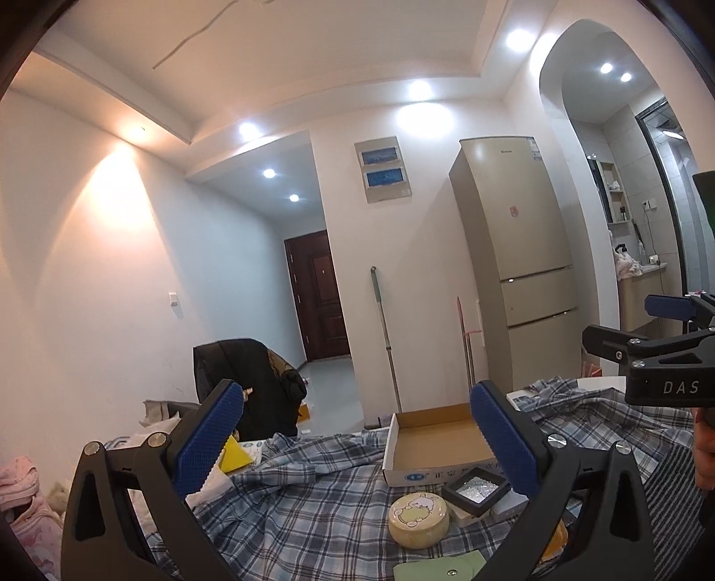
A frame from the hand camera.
Need depth of the spot at (385, 157) from the camera. Answer: Roughly 6.0 feet
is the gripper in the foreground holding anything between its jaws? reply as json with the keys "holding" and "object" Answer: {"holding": false, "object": null}
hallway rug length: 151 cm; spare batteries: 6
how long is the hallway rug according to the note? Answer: 151 cm
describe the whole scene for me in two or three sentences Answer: it's a wide-angle indoor view of a home with white walls, ceiling spotlights, a dark brown door at the back and a tall beige fridge beside an archway. in front is a surface covered in plaid cloth, with an open box, a round container with a cartoon picture on it, a black case and a green item. black gripper jaws with blue pads show in the foreground, and part of another black device sticks in from the right.
Depth reading at the tin at (419, 518)? Answer: Roughly 0.8 feet
How far back from the lens is the spot at (206, 114)? Answer: Roughly 5.1 feet
Need to know the nearer one: the black case at (476, 489) or the cardboard box at (440, 439). Answer: The black case
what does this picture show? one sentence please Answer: a two-jawed gripper is held over a plaid cloth with an open cardboard box and some small items on it, in a white-walled room with a tall fridge.
